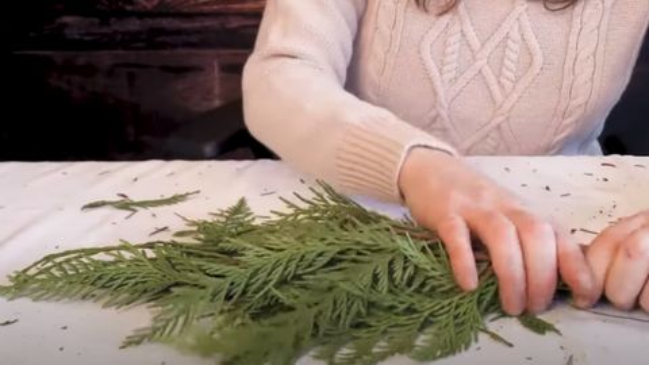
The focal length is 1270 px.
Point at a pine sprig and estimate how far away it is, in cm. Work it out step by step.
Location: (138, 203)
Edges: (81, 207), (198, 192)
Apparent span = √((198 - 81)² + (207 - 192)²) = 118 px
Physical span ≈ 10.5 cm
Distance from the camera = focal length × physical span / apparent span = 1270 × 10.5 / 118 = 113.0 cm
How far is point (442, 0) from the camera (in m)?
1.414
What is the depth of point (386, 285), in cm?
92.8
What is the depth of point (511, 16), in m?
1.391
